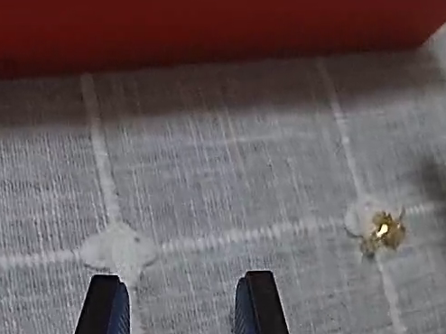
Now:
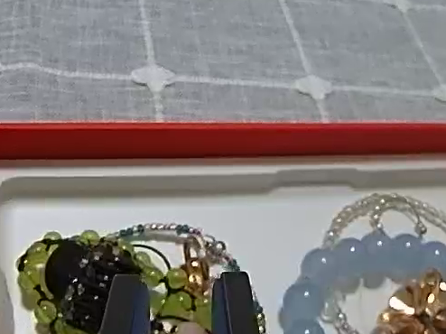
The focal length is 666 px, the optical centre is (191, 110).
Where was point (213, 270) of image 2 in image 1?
out of view
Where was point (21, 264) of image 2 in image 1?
out of view
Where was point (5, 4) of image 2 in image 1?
out of view
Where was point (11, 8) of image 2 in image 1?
out of view
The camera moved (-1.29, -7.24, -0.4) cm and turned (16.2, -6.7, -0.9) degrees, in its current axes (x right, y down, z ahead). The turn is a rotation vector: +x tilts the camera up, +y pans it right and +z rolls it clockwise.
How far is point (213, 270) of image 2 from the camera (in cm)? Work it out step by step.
Same point in image 1: out of view, so can't triangulate
Estimated depth: about 18.5 cm
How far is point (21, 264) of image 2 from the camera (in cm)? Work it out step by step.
Same point in image 1: out of view, so can't triangulate
Estimated depth: about 16.9 cm
